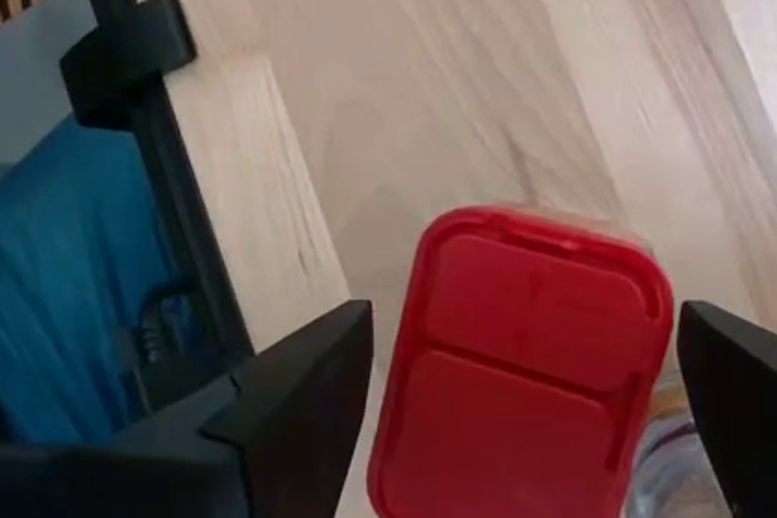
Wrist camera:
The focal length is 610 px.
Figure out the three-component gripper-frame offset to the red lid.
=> Left by 0.1 cm, down by 0.9 cm and back by 0.5 cm
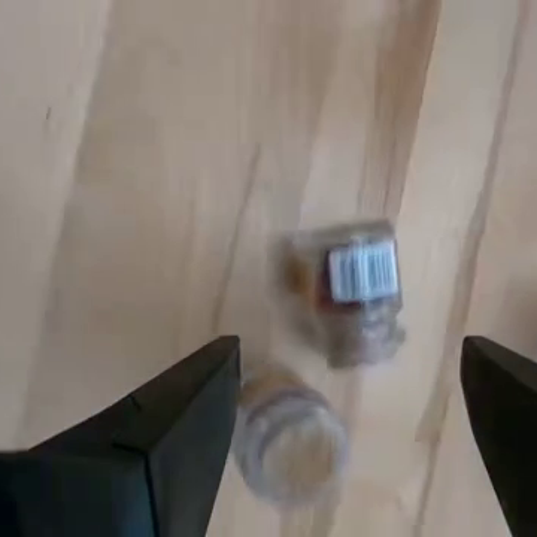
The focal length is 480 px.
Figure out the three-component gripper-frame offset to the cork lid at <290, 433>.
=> Left by 1.5 cm, down by 5.0 cm and forward by 3.3 cm
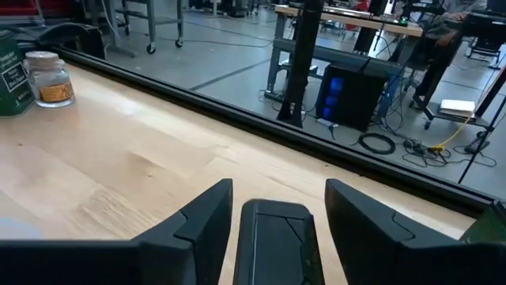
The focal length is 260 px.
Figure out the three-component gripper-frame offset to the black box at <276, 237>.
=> Left by 0.2 cm, down by 1.5 cm and back by 1.4 cm
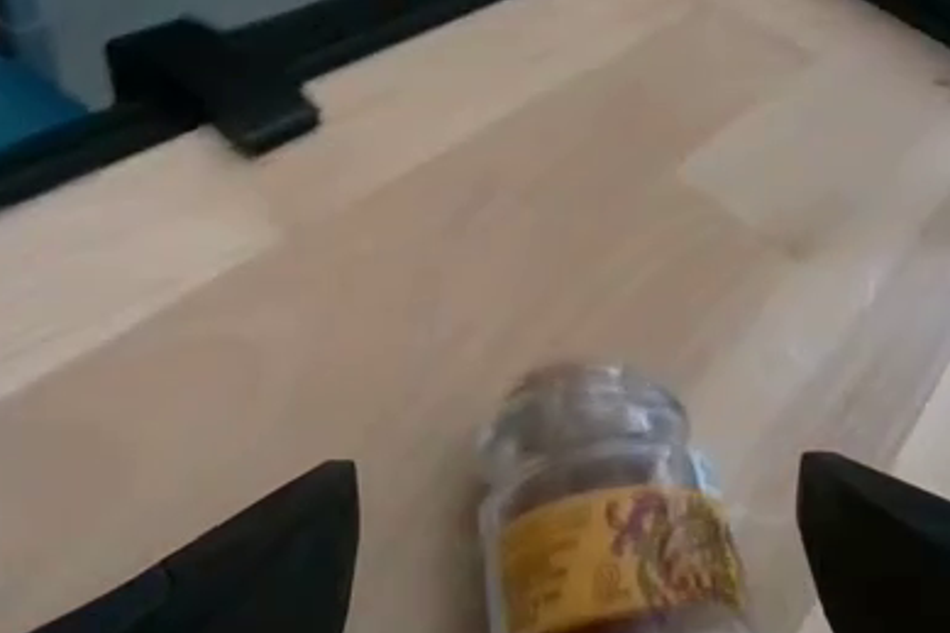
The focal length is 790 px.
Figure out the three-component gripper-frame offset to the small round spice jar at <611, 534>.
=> Right by 0.7 cm, down by 0.9 cm and forward by 0.3 cm
